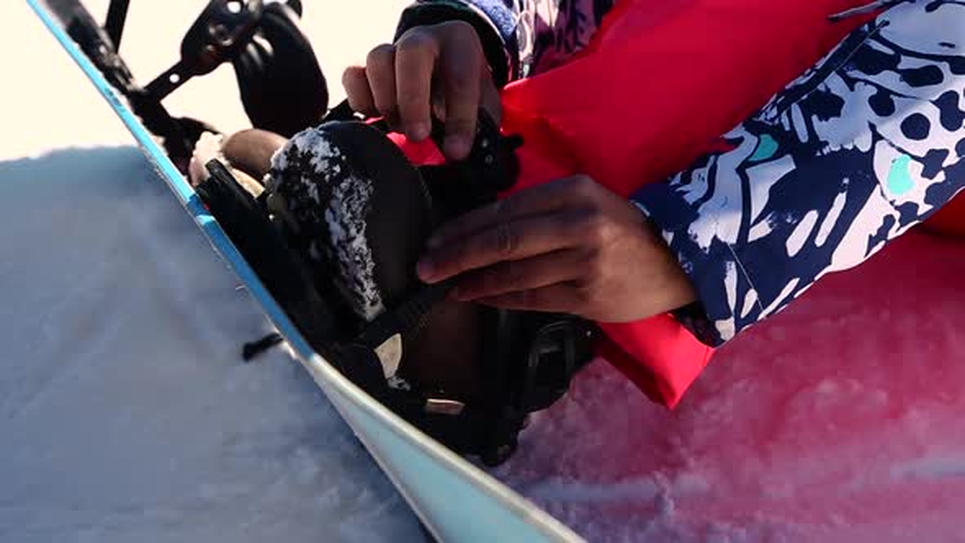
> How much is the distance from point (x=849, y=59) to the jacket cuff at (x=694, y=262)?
Approx. 19.1 centimetres
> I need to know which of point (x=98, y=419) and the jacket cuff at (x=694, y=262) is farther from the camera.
Point (x=98, y=419)
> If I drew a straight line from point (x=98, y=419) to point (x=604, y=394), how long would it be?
Approx. 41.6 centimetres
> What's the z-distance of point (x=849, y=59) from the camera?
Approx. 101.7 centimetres
